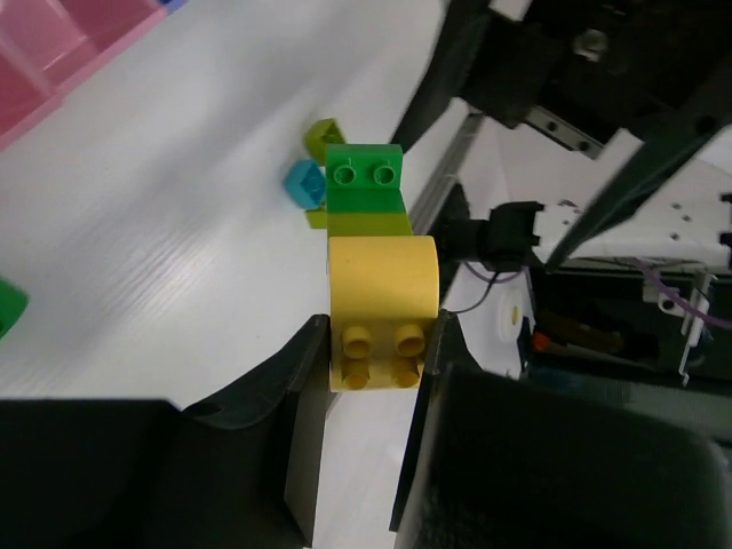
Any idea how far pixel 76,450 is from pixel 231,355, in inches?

Close to 13.4 in.

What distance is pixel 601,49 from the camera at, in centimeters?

Depth: 21.1 cm.

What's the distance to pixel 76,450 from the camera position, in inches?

About 1.4 in from the camera.

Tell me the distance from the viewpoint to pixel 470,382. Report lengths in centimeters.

The depth is 4.1 cm.

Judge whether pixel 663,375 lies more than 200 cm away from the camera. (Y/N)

Y

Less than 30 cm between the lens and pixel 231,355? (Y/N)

N

